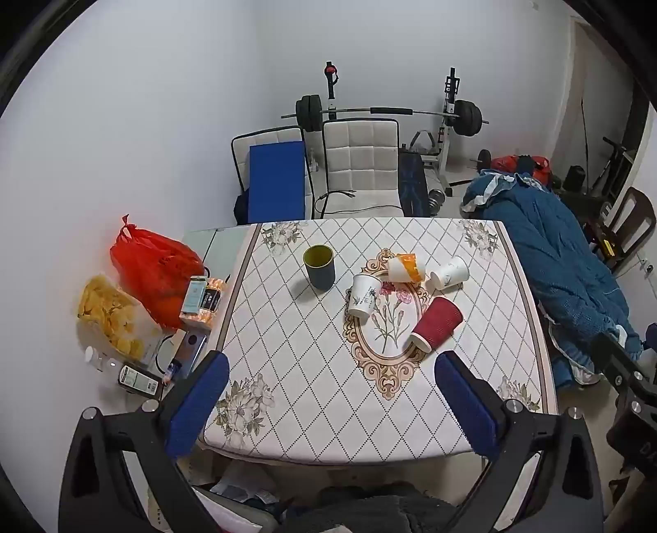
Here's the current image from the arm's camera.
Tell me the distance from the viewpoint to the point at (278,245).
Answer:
29 inches
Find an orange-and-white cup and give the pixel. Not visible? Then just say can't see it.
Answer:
(407,267)
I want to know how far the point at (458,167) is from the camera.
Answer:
86 inches
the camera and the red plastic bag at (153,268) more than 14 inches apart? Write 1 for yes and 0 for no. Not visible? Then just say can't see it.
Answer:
1
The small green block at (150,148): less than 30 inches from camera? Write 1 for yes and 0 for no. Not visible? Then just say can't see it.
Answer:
can't see it
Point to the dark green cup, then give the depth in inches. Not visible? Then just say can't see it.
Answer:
(319,266), 22 inches
